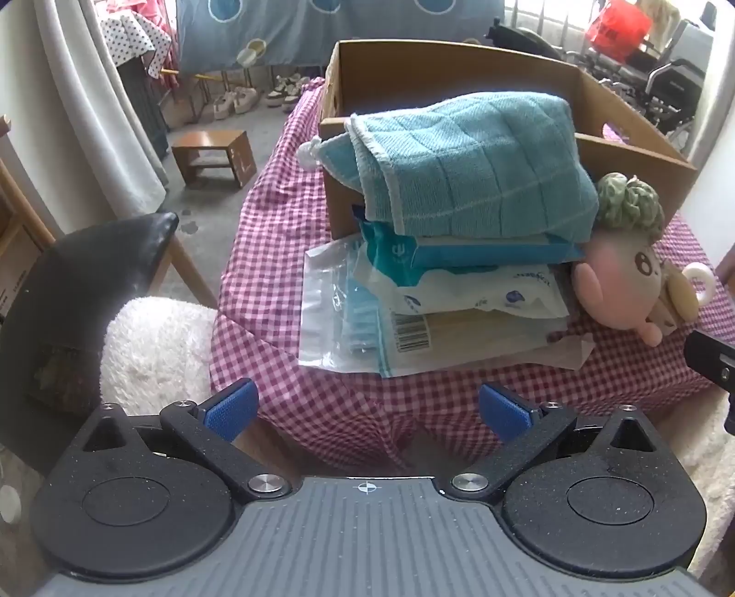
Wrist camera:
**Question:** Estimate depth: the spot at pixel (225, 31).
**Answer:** 123.4 cm from the camera.

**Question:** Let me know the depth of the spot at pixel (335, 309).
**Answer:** Maybe 23.2 cm.

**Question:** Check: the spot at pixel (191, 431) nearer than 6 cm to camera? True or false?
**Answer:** False.

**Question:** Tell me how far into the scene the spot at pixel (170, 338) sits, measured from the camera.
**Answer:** I'd say 23.4 cm.

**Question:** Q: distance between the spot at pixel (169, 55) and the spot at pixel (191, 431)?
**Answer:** Around 212.1 cm, point to point.

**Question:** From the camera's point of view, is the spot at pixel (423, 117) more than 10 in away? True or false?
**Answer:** False.

